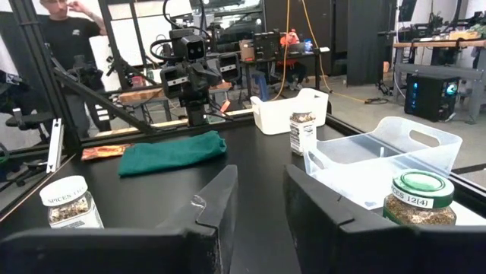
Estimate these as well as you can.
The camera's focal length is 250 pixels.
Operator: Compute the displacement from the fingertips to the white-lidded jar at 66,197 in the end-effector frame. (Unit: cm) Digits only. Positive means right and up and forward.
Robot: -21.0, -10.7, 14.0
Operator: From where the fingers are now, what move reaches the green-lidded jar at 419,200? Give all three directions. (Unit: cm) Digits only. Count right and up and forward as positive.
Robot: 13.9, -6.8, 7.9
